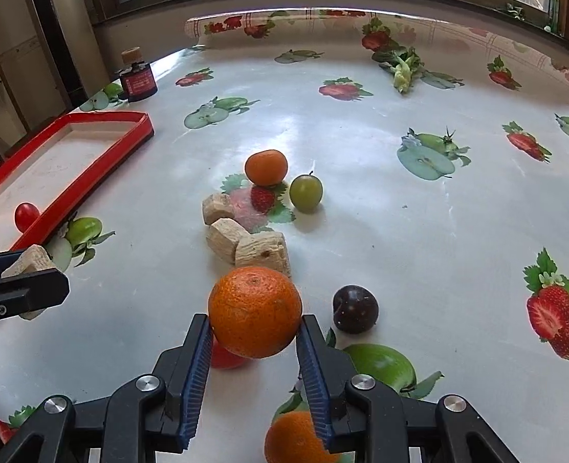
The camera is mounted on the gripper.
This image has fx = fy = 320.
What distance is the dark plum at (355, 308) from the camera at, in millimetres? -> It's roughly 164 mm from the lens.
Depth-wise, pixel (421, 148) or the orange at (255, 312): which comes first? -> The orange at (255, 312) is nearer the lens.
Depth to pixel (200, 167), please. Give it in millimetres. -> Approximately 297 mm.
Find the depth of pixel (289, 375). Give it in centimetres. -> 16.0 cm, roughly.
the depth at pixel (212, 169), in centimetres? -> 29.2 cm or so.
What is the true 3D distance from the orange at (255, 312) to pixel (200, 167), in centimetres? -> I'd say 22.4 cm.
